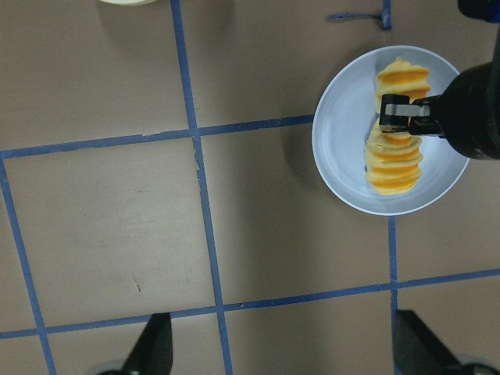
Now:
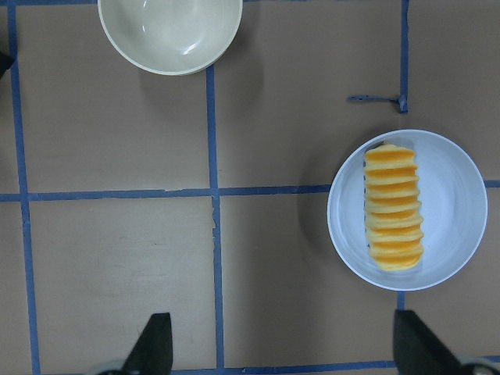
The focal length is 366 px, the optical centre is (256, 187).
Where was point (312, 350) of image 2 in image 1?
[307, 280]
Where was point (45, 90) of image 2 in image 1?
out of view
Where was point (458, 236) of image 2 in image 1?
[448, 156]
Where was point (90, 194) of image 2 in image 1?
[64, 145]
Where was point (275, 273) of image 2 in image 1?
[264, 210]
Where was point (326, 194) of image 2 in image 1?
[309, 124]
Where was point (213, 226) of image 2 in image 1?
[197, 168]
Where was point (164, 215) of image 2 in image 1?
[145, 161]
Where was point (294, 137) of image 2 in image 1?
[272, 66]
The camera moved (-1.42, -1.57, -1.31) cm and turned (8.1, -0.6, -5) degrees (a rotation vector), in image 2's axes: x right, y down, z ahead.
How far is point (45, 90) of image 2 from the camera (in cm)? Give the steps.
Match in image 1: out of view, so can't triangulate
Depth ≈ 44.2 cm
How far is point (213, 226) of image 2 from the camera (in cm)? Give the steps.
Match in image 1: (197, 168)
Lens distortion: small
With the camera's turn undone = (197, 168) rotated by (-8.1, 0.6, 5) degrees = (200, 215)
Shift in x = 200 - 213 = -13 px
Pixels from centre = 200 - 256 = -56 px
Depth = (focal length × move right - pixels from centre × move ahead) / shift = (366 × (-1.42) - (-56) × (-1.31)) / (-13) = (-519.72 - 73.36) / (-13) = -593.08 / (-13) = 45.6 cm
